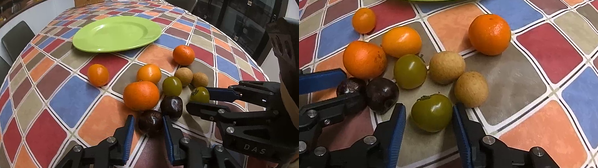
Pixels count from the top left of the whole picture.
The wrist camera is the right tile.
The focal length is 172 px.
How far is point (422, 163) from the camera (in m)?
0.106
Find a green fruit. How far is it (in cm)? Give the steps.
Pixel: (409, 71)
Edges: (403, 55), (417, 87)
Span in the image = sqrt((417 - 403)**2 + (87 - 55)**2) = 35 px
Physical span ~ 2.8 cm
Depth = focal length * physical span / span in the image = 172 * 2.8 / 35 = 13.8 cm
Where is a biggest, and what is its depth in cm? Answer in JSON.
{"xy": [364, 60], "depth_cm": 13.3}
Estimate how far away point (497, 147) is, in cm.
7.0
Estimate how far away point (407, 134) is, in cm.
12.2
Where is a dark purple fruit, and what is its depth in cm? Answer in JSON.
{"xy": [350, 87], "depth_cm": 13.1}
